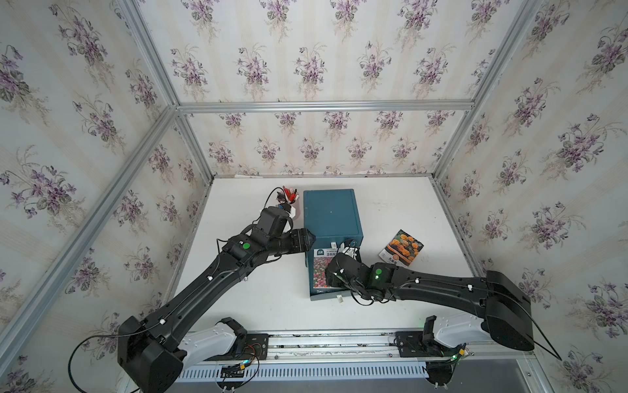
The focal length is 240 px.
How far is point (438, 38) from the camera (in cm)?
81.7
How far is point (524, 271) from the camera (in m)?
0.778
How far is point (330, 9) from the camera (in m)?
0.752
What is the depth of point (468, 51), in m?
0.841
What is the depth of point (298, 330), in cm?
77.8
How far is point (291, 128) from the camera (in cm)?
106.4
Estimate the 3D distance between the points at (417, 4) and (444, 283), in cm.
82.5
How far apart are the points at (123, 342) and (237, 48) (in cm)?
86.7
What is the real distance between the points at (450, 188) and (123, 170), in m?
1.321
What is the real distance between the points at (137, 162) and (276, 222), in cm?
49.7
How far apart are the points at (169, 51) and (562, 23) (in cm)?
118.9
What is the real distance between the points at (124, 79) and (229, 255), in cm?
66.3
